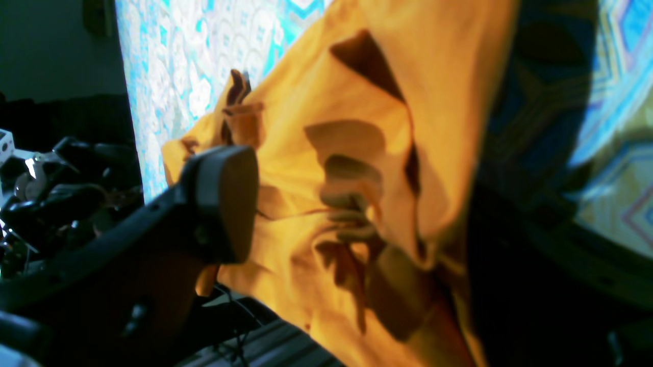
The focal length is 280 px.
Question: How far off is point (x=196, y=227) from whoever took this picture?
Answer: Around 7.5 cm

